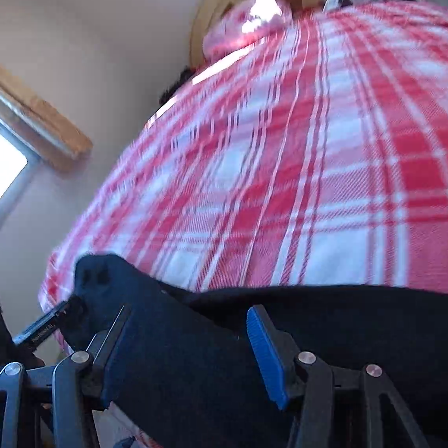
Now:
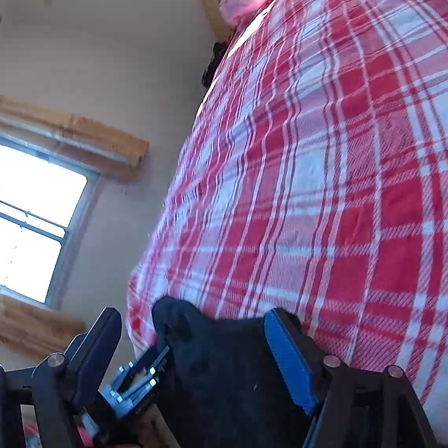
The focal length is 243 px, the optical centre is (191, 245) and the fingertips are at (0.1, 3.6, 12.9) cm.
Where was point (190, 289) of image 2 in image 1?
[114, 248]
